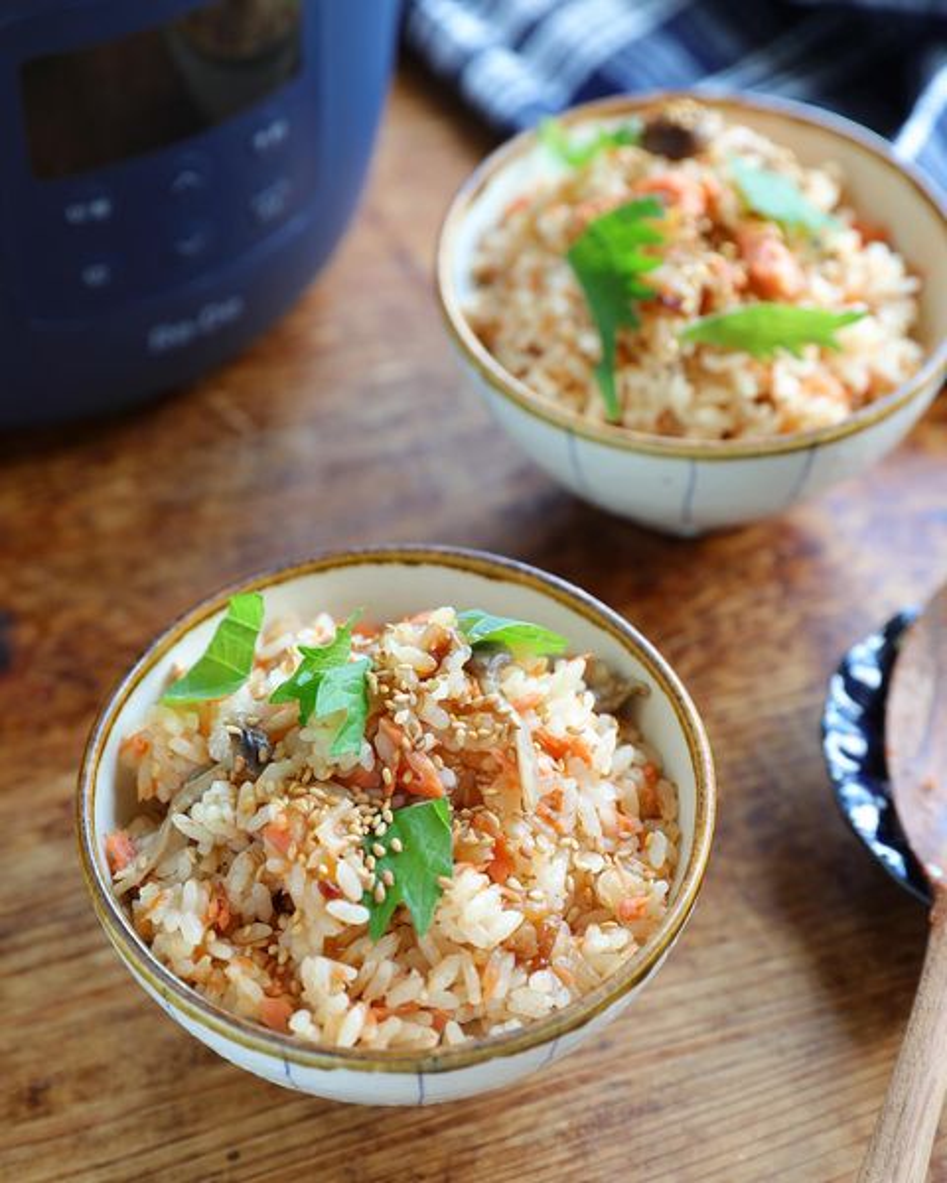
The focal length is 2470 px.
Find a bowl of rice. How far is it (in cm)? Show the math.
Location: (397, 825)
Endpoints: (83, 848), (711, 795)
Apparent size = sqrt((711 - 83)^2 + (848 - 795)^2) = 630 px
Actual size ≈ 11.5 cm
Distance = focal length * actual size / apparent size = 2470 * 11.5 / 630 = 45.1 cm
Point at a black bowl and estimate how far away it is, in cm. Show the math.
Location: (867, 752)
Endpoints: (859, 641), (906, 890)
Apparent size = sqrt((906 - 859)^2 + (890 - 641)^2) = 253 px
Actual size ≈ 5.3 cm
Distance = focal length * actual size / apparent size = 2470 * 5.3 / 253 = 51.7 cm
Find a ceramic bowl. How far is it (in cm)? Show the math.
Location: (397, 600)
Endpoints: (172, 1014), (628, 624)
Apparent size = sqrt((628 - 172)^2 + (1014 - 624)^2) = 600 px
Actual size ≈ 11.4 cm
Distance = focal length * actual size / apparent size = 2470 * 11.4 / 600 = 46.9 cm
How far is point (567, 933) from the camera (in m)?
0.45
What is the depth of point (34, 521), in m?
0.60
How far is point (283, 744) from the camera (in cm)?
46.2
